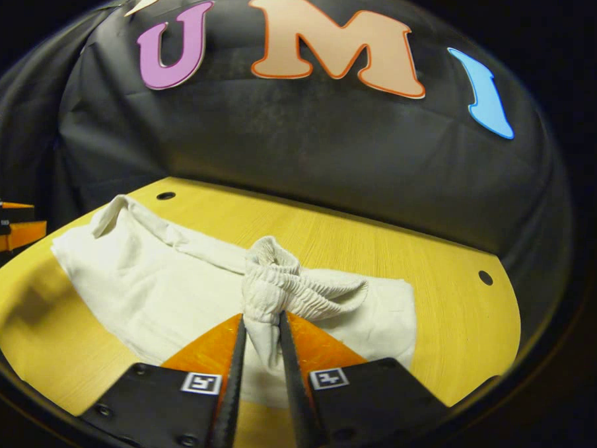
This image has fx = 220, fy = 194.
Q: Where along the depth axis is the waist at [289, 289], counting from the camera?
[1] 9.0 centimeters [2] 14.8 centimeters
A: [2] 14.8 centimeters
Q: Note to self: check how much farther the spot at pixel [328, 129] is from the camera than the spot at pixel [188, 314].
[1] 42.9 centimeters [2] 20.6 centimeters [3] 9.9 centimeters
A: [2] 20.6 centimeters
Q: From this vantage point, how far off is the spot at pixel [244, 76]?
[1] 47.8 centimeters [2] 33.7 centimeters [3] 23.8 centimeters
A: [2] 33.7 centimeters
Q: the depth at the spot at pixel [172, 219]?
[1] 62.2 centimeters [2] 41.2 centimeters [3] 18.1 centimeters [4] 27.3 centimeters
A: [2] 41.2 centimeters
